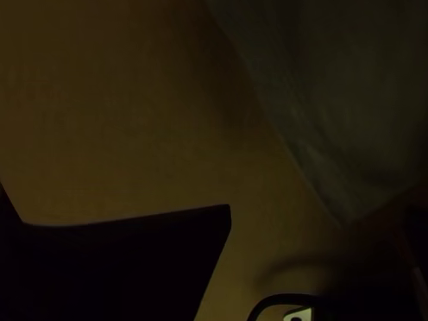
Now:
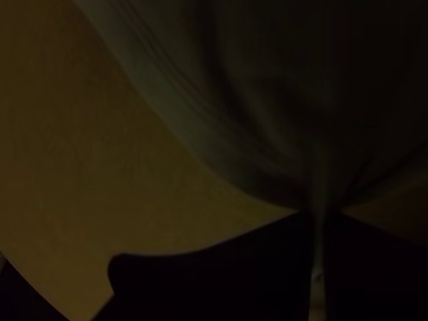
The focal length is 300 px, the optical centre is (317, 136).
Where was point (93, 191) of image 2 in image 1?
[139, 111]
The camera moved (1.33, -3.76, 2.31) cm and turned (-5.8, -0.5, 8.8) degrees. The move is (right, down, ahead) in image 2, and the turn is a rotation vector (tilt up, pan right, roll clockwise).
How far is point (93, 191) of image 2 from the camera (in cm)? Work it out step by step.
In image 1: (139, 111)
Lens distortion: too large to triangulate
Estimated depth ≈ 10.9 cm
